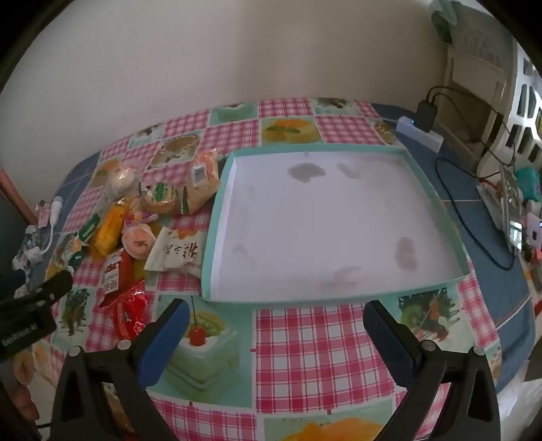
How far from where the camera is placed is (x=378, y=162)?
11.85 inches

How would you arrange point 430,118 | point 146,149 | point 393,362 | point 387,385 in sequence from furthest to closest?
point 146,149 → point 430,118 → point 387,385 → point 393,362

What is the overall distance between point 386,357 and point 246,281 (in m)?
0.162

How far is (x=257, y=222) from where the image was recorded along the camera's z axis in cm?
25.2

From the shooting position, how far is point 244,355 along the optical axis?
0.169 m

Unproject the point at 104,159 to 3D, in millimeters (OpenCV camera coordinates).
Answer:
(-498, -235, 427)

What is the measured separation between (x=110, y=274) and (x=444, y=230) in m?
0.447

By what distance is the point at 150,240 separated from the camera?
0.756 ft

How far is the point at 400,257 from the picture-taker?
0.208 metres

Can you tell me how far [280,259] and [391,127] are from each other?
0.413m

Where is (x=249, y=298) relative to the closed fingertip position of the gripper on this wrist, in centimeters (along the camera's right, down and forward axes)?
(-2.6, 2.3, 7.3)

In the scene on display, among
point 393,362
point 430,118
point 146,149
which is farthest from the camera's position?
point 146,149

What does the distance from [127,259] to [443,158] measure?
0.594 m

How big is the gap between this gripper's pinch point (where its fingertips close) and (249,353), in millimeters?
83

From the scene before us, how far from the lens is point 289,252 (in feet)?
0.742

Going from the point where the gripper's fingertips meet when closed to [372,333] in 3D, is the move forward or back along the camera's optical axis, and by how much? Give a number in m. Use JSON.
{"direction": "back", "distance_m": 0.043}

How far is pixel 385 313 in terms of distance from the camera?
0.082 meters

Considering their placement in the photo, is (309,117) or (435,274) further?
(309,117)

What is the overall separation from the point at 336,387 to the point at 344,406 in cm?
2.1

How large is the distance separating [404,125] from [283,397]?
0.525 meters

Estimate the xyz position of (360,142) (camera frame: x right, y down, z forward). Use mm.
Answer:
(161, -182, 339)

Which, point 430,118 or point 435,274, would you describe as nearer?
point 435,274

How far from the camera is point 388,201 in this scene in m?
0.254

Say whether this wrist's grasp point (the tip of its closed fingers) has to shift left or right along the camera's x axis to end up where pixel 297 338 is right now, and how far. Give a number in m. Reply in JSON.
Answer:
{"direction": "right", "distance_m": 0.020}

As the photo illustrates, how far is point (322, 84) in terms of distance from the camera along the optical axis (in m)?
0.429

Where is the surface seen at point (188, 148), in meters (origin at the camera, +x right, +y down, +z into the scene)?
(-0.178, -0.190, 0.379)

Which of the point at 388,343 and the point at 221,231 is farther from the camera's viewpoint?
the point at 221,231
